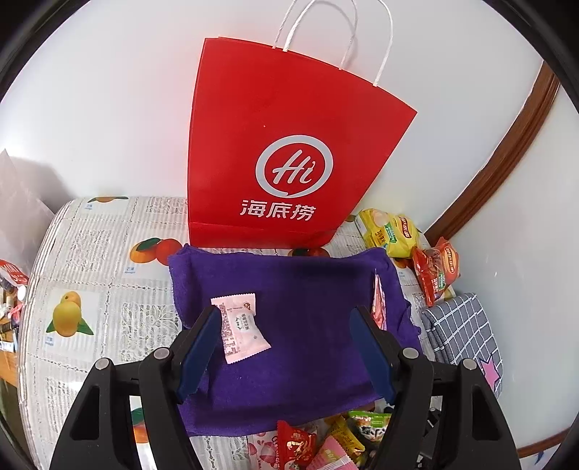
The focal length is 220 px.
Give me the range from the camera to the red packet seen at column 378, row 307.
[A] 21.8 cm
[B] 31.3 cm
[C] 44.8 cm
B
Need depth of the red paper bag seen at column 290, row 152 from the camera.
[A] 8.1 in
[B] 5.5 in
A
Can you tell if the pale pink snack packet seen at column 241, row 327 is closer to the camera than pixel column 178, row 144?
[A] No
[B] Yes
B
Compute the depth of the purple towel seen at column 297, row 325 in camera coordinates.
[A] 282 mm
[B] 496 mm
A
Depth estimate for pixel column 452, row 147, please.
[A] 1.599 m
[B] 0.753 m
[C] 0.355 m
C
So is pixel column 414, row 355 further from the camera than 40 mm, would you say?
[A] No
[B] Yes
B
